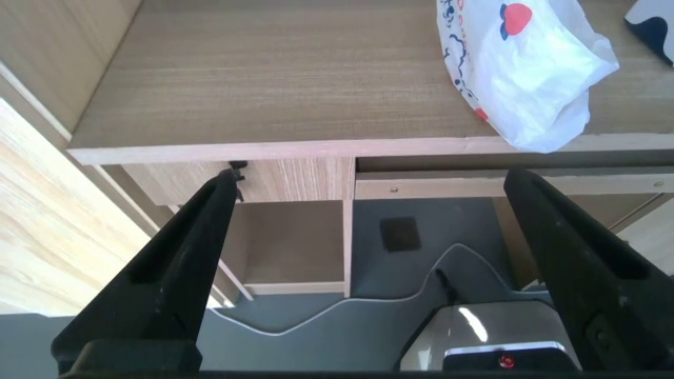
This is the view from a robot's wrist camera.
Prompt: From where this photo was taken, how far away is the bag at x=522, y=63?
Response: 11.8 inches.

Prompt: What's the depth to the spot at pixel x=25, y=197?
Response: 17.6 inches.

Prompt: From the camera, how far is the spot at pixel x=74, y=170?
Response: 16.0 inches.

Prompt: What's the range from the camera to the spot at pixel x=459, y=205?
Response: 45.7 inches.

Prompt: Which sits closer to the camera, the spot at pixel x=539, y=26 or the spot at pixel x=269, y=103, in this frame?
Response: The spot at pixel x=539, y=26.

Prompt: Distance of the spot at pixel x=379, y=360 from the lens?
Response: 35.9 inches.

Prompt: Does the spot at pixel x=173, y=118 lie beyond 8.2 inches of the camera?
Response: Yes.

